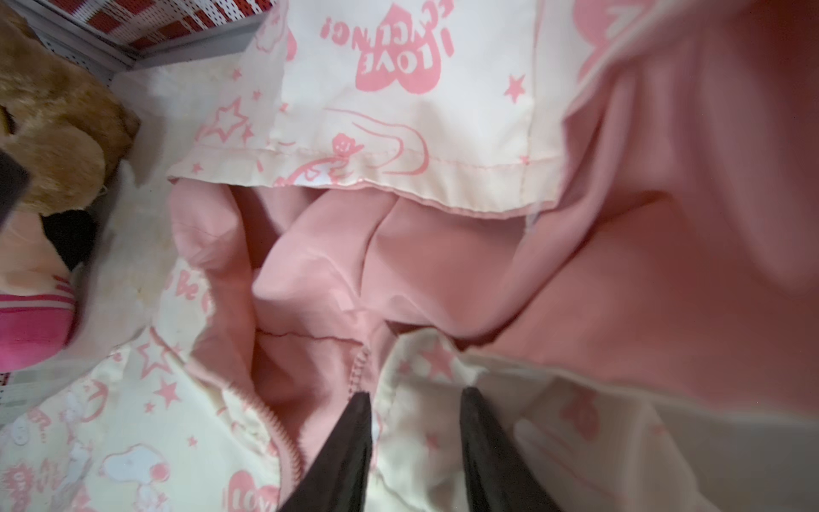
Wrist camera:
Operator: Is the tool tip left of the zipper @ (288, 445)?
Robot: no
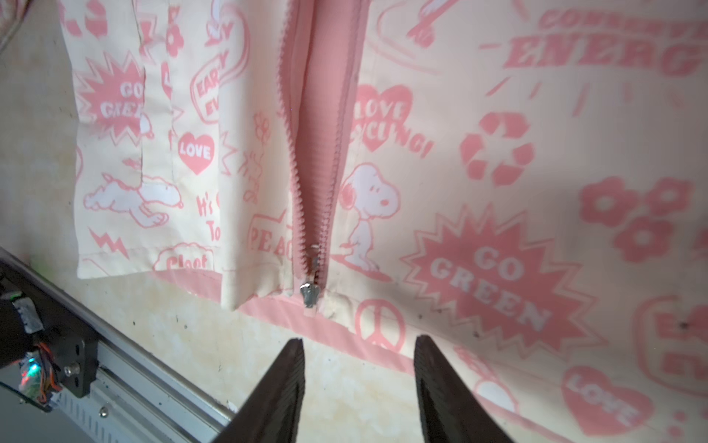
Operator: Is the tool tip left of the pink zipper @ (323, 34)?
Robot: no
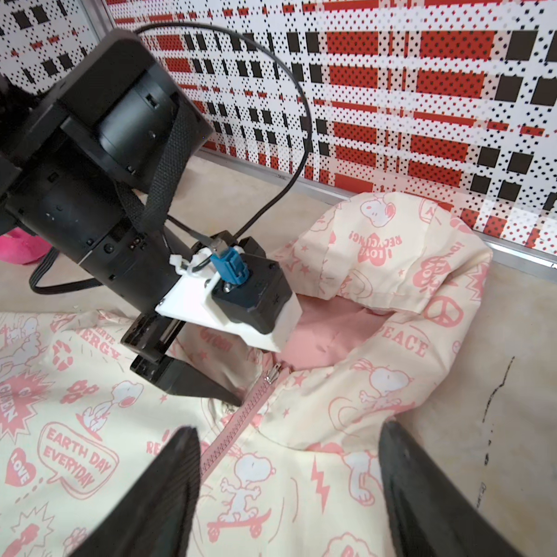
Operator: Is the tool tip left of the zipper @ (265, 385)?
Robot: no
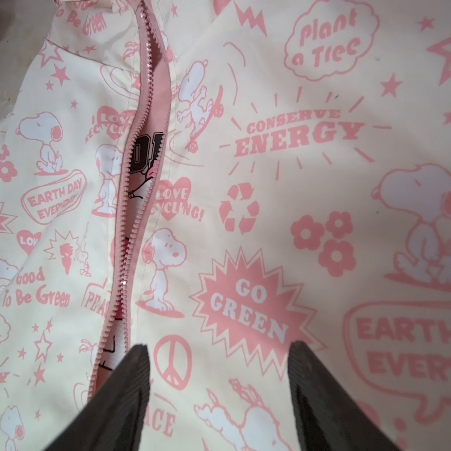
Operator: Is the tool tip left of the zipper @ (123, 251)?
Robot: no
